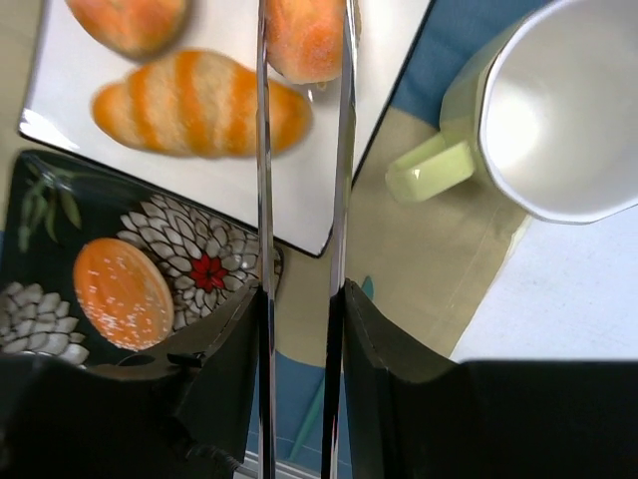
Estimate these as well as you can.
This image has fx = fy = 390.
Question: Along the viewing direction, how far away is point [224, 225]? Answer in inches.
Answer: 10.4

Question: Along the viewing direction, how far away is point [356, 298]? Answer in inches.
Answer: 4.7

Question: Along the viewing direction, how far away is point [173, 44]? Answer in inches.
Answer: 9.1

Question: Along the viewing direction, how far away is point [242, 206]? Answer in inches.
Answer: 10.3

